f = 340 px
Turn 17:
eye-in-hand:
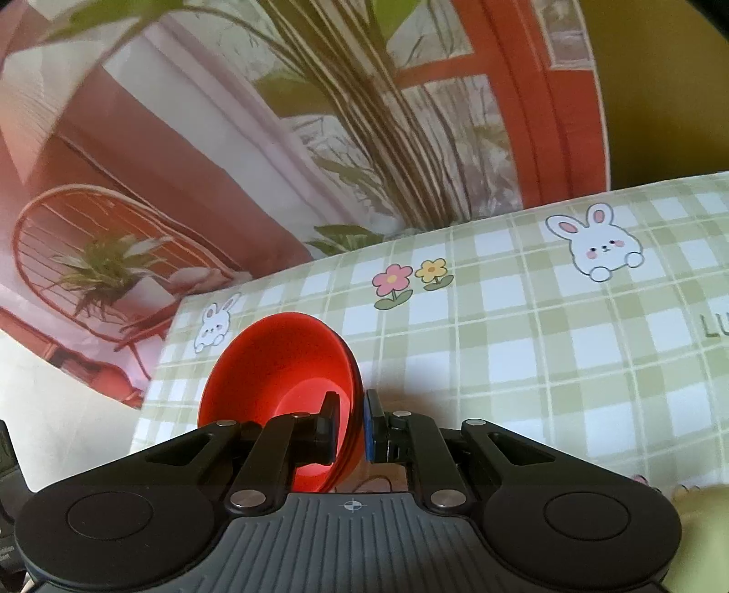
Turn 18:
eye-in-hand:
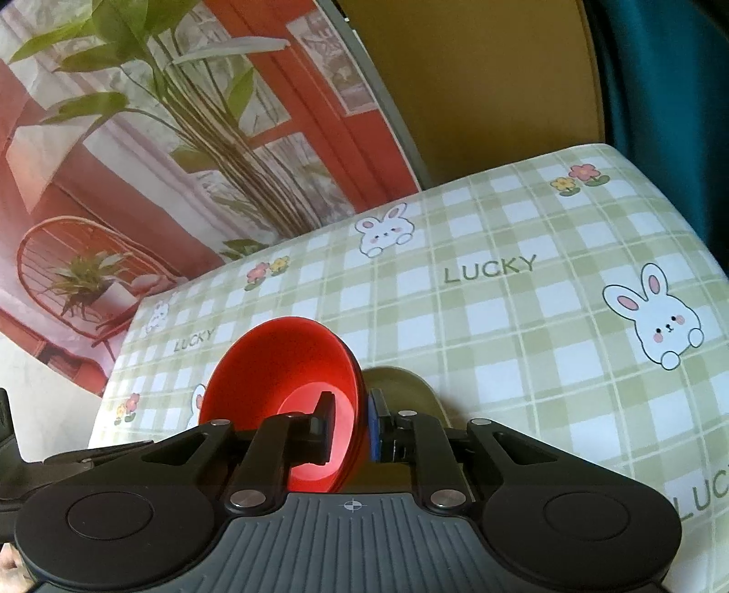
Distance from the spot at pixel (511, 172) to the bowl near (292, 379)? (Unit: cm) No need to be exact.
37 centimetres
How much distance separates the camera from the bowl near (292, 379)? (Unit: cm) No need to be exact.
21 centimetres
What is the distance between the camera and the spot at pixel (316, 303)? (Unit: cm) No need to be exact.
40 centimetres
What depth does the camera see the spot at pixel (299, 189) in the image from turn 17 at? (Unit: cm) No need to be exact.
36 centimetres
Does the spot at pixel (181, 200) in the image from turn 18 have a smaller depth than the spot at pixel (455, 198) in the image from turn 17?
no
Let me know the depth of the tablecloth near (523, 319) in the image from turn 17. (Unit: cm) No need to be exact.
24 centimetres
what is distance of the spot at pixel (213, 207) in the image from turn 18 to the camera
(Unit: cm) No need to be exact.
52 centimetres
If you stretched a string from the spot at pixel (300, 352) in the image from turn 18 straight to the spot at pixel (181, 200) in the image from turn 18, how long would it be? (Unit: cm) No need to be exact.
45 centimetres
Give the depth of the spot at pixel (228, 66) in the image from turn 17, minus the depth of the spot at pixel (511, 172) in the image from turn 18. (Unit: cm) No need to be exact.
-15 centimetres
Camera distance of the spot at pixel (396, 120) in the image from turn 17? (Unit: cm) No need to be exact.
28 centimetres
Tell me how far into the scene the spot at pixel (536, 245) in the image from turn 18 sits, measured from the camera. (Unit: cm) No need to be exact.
30 centimetres
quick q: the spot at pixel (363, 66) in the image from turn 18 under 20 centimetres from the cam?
no
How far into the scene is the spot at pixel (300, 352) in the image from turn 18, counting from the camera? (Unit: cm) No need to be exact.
20 centimetres
